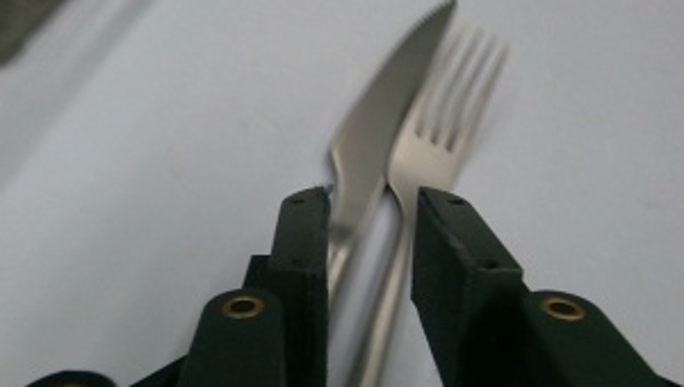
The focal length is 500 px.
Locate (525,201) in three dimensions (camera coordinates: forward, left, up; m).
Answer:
(0.166, -0.061, -0.003)

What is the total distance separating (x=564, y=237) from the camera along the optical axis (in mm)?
161

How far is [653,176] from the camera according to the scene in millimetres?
175

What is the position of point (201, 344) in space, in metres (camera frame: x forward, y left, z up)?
(0.063, 0.018, -0.019)

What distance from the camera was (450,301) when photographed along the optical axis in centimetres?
8.2

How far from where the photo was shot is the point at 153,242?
15.0cm

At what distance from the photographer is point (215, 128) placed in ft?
0.57

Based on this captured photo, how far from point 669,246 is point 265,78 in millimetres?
149

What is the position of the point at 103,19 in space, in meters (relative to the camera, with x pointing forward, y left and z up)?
(0.194, 0.095, 0.070)

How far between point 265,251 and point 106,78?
0.303ft

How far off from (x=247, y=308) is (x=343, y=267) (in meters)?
0.08

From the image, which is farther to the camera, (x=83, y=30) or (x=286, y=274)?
(x=83, y=30)

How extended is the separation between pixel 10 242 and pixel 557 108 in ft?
0.63

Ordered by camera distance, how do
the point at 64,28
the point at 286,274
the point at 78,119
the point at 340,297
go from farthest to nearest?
the point at 64,28 → the point at 78,119 → the point at 340,297 → the point at 286,274

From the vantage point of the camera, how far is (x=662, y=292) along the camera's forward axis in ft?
0.50

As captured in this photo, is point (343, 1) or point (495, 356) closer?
point (495, 356)

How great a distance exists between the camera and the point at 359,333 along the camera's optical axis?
0.14 metres

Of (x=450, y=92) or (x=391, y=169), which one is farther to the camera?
(x=450, y=92)

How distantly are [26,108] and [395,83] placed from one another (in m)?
0.13

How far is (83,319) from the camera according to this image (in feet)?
0.45

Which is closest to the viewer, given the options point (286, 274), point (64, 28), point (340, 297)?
point (286, 274)

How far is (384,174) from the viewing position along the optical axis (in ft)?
0.53

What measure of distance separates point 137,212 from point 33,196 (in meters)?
0.04
